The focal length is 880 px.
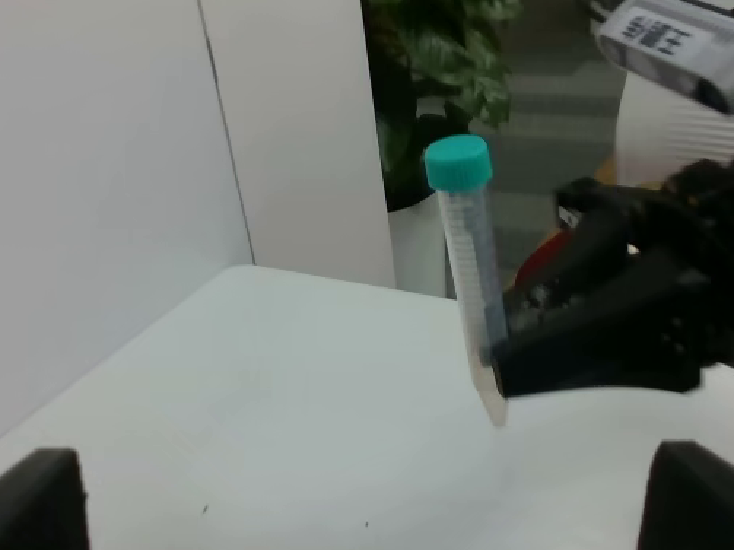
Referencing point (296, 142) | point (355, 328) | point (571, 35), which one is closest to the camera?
point (355, 328)

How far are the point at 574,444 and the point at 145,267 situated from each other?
44.5 cm

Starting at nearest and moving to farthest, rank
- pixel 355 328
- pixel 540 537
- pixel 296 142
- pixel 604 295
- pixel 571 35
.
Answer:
pixel 604 295 < pixel 540 537 < pixel 355 328 < pixel 296 142 < pixel 571 35

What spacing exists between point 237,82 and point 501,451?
52.3 cm

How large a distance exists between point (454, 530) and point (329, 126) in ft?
2.30

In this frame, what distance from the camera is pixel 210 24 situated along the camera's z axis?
917 millimetres

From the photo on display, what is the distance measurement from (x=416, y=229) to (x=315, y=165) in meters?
0.71

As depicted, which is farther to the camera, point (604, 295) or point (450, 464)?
point (450, 464)

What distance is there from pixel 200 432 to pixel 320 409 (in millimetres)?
99

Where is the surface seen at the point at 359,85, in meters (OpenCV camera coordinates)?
(-0.010, -0.265, 1.244)

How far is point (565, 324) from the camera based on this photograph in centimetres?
29.5

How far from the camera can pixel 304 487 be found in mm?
640

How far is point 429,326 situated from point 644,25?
19.21 inches

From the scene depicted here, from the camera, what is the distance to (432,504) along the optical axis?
0.61 meters

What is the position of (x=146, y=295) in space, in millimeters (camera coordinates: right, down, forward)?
(-217, 20, 869)

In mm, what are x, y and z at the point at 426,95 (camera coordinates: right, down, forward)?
(114, -341, 1697)

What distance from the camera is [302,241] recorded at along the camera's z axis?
1140 millimetres

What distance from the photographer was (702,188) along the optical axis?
1.011 ft

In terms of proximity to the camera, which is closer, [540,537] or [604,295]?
[604,295]

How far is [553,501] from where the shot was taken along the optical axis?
23.67 inches

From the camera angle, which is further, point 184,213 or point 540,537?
point 184,213

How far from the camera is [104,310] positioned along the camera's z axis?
2.685 ft

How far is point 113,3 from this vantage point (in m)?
0.79
